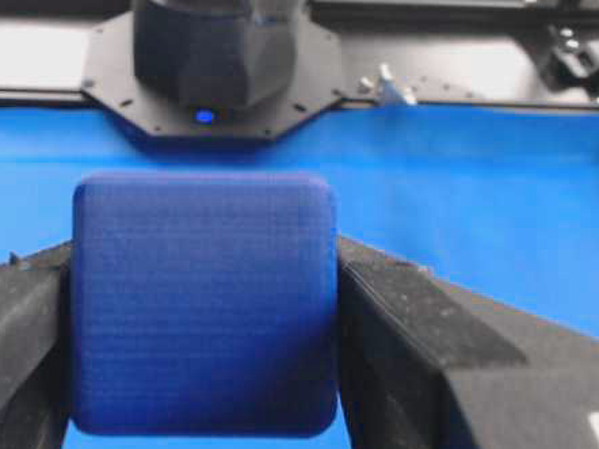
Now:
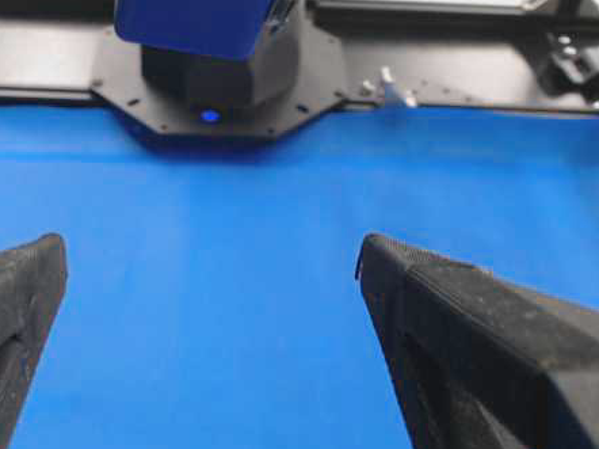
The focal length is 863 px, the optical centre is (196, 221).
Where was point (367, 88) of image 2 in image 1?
[366, 86]
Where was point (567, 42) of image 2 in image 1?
[569, 35]
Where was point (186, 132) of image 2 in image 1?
[179, 133]
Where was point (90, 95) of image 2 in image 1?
[81, 96]
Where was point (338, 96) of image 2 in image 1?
[336, 95]
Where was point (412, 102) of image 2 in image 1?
[412, 99]
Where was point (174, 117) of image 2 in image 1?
[167, 118]
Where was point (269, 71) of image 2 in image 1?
[264, 69]
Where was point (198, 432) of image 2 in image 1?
[195, 446]
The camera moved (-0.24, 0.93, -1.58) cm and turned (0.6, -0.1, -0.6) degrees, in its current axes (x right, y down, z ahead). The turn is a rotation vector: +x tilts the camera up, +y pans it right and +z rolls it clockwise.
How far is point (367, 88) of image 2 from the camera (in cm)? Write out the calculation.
Same point in image 1: (366, 86)
Lens distortion: small
With the camera's turn undone = (366, 86) rotated by (-0.6, 0.1, 0.6) degrees = (369, 97)
Disparity in y = 97 − 88 = 9 px, too small to triangulate
Estimated depth ≈ 71.9 cm
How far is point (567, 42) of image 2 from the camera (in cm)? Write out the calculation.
Same point in image 1: (569, 35)
Lens distortion: small
With the camera's turn undone = (569, 35) rotated by (-0.6, 0.1, 0.6) degrees = (572, 48)
Disparity in y = 48 − 42 = 6 px, too small to triangulate
Estimated depth ≈ 79.4 cm
